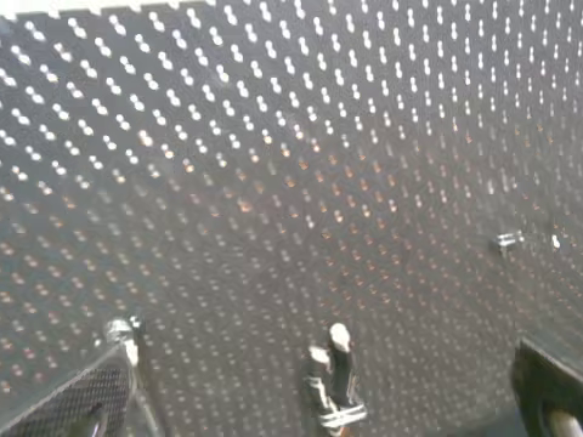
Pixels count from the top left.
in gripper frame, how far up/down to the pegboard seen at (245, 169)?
down 3.1 cm

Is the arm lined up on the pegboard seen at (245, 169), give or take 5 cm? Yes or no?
no

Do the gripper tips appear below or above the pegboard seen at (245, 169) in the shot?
below

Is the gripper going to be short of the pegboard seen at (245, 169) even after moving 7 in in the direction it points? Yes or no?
yes

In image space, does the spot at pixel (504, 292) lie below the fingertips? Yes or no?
no

